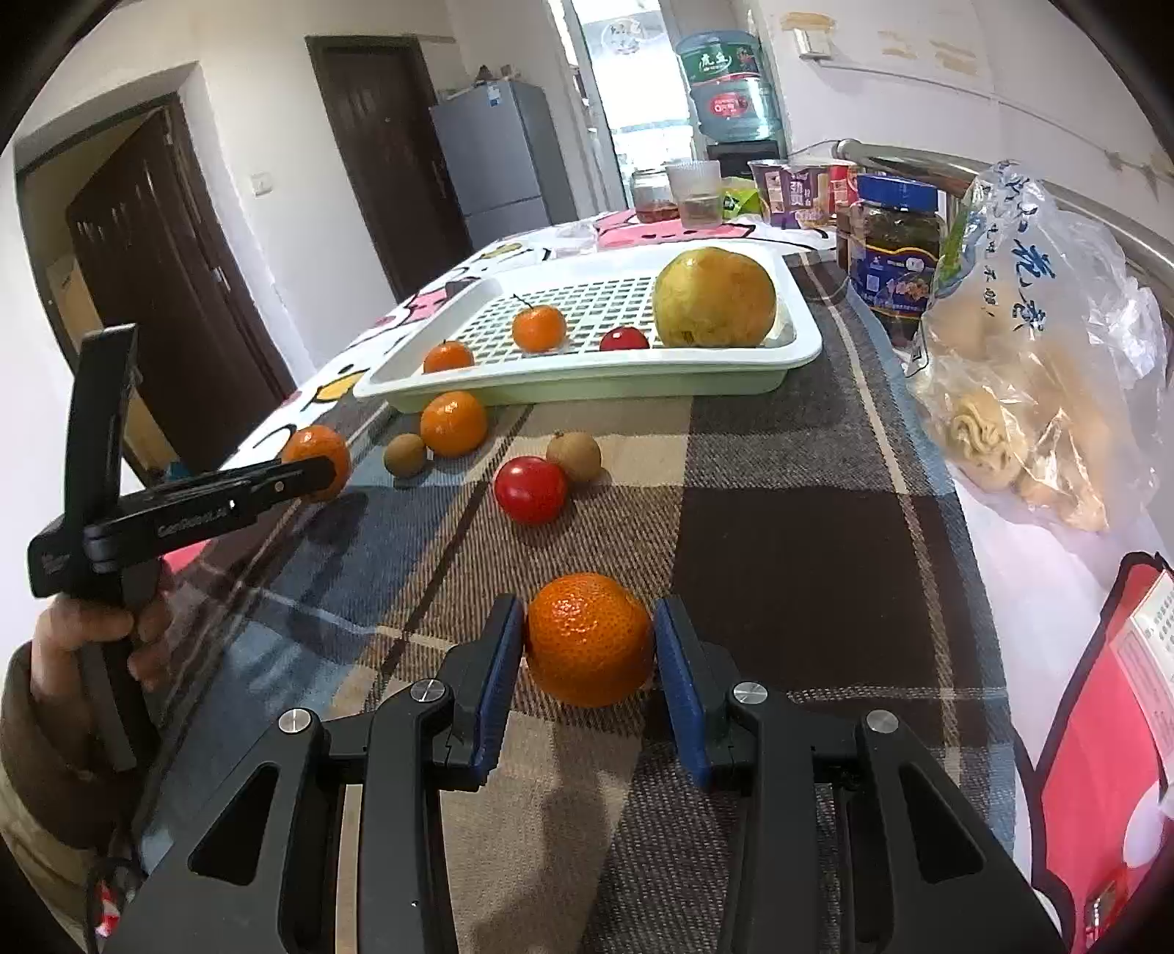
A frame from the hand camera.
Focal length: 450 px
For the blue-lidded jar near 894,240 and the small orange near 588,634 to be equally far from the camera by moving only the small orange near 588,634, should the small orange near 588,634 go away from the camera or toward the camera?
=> away from the camera
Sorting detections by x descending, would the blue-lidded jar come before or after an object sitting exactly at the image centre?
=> before
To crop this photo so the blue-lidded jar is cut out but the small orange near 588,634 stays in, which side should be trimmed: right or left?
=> right
